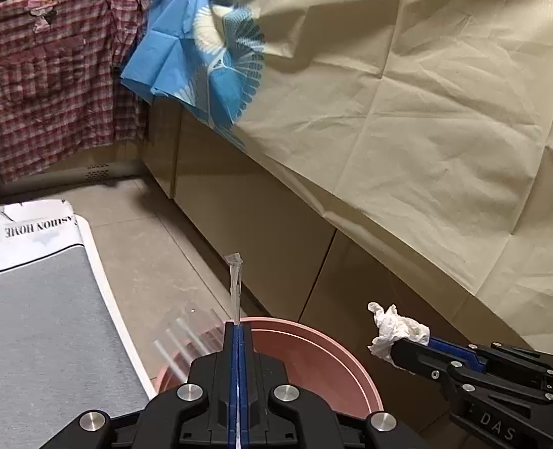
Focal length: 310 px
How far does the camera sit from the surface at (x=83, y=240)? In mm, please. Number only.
354
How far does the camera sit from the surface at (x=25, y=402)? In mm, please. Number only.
161
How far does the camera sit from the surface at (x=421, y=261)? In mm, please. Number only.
281
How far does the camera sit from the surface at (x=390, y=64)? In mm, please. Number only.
307
